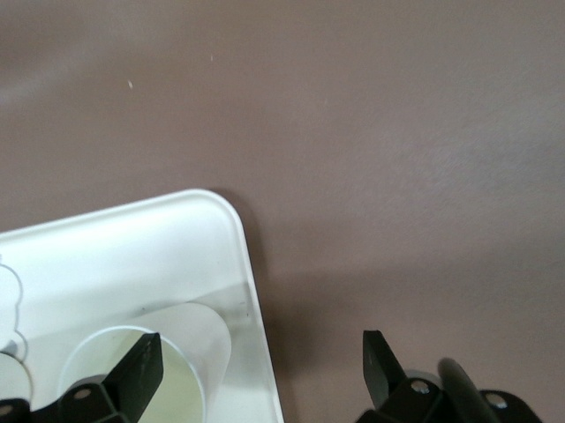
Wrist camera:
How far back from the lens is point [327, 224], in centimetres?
23 centimetres or so.
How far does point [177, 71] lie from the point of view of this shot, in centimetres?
About 24 centimetres from the camera.
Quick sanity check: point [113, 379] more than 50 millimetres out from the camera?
Yes.
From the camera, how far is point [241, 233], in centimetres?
23 centimetres from the camera.
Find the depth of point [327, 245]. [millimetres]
That's 232 millimetres.
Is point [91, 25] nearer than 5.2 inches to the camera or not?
No.
